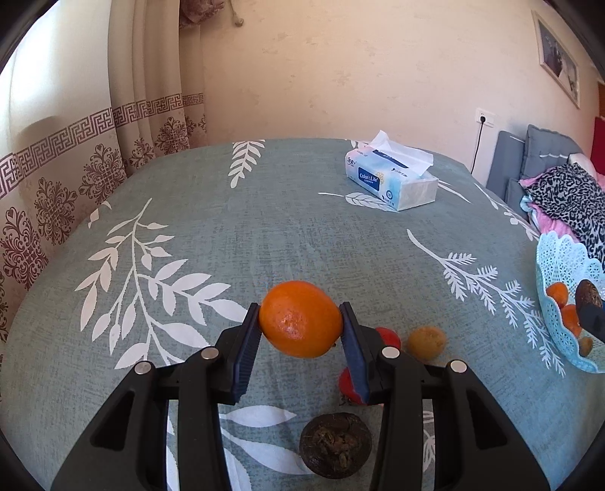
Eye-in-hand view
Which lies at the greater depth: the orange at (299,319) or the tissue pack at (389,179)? tissue pack
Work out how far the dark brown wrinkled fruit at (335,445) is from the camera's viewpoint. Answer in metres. 0.085
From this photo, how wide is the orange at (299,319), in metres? 0.039
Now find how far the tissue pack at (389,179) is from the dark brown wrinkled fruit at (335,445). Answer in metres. 0.287
